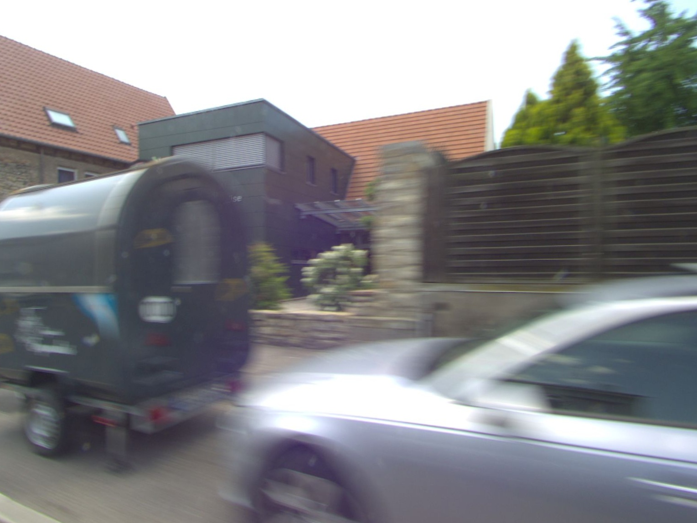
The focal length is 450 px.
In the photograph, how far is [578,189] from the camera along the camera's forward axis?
19.6ft

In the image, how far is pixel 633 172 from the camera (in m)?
5.78

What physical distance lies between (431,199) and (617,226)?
2.46 m

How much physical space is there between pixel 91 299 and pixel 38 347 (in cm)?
83

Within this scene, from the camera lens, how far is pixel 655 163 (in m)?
5.67

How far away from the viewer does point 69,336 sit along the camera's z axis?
3.24 meters

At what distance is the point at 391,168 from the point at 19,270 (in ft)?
16.0

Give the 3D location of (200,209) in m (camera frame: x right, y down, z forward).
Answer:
(-1.28, -0.43, 3.80)

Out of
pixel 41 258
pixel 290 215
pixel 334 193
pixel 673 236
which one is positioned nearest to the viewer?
pixel 41 258

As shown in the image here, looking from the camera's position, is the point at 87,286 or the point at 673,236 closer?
the point at 87,286

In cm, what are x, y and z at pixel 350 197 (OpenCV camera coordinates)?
(9, -332, 2429)

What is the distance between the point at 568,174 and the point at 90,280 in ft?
18.5

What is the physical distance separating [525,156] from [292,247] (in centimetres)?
1354

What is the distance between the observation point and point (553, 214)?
6.06m

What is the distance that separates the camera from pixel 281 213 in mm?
17704

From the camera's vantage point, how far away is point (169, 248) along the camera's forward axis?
3.47 metres

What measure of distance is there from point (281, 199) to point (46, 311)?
1447cm

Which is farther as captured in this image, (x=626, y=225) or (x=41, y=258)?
(x=626, y=225)

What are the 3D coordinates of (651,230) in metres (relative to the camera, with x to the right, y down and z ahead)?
(3.64, -0.36, 5.71)

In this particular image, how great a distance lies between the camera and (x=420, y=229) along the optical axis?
6722 millimetres

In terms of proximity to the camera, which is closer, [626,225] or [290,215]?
[626,225]

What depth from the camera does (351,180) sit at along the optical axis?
2512 cm

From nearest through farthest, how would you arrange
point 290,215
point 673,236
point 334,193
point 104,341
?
point 104,341
point 673,236
point 290,215
point 334,193
